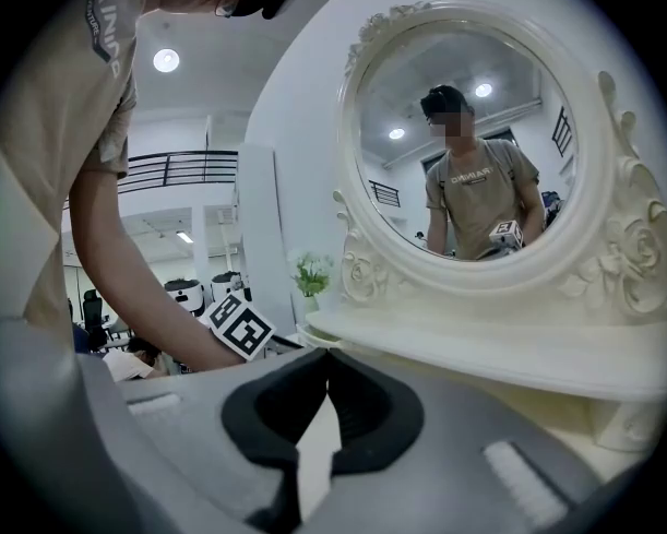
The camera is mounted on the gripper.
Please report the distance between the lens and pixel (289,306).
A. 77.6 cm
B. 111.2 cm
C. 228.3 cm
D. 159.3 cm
B. 111.2 cm
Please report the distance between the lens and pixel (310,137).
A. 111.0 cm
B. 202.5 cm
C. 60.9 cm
C. 60.9 cm
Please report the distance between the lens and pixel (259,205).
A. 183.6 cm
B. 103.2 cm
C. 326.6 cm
B. 103.2 cm
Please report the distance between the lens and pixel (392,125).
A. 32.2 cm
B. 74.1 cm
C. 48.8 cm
A. 32.2 cm
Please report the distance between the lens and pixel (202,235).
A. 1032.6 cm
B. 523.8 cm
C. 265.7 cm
C. 265.7 cm
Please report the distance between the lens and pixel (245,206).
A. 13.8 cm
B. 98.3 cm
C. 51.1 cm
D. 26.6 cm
B. 98.3 cm
